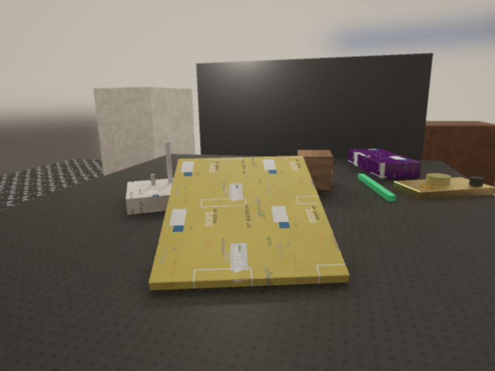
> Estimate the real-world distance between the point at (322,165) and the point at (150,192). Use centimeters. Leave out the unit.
25.3
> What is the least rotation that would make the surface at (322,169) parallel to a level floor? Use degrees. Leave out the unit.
90
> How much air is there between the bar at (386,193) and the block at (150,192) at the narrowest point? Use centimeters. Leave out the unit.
26.3
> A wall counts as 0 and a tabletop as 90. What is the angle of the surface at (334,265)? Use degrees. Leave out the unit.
71
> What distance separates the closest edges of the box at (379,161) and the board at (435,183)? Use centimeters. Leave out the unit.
5.4
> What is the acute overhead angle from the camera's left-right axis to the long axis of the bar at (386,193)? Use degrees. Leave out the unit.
90
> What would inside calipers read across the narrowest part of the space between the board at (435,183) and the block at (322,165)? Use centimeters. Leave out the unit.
9.4
